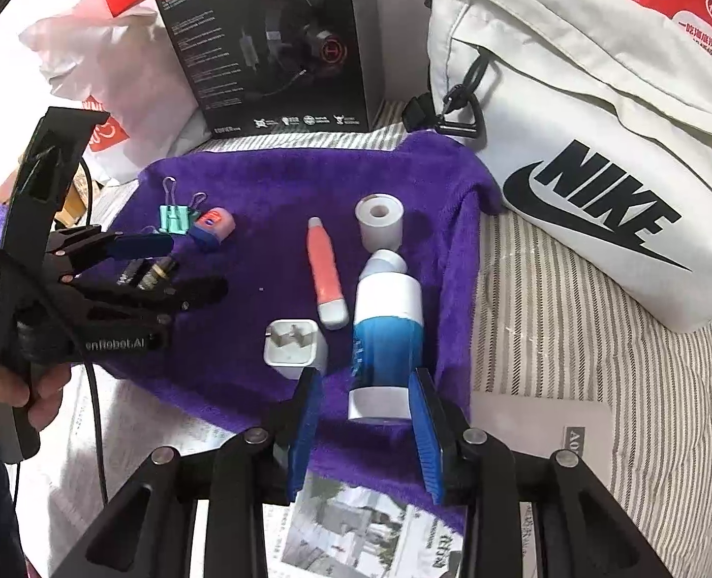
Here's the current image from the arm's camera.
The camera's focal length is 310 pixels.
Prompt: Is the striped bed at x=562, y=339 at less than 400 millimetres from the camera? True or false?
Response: true

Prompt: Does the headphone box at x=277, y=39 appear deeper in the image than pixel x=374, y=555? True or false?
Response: true

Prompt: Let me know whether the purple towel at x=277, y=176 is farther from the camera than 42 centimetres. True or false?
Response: false

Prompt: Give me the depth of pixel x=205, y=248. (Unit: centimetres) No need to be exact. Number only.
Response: 23

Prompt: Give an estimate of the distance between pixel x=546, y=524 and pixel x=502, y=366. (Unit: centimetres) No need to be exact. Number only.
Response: 12

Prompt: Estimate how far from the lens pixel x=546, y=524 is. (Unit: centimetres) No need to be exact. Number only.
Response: 5

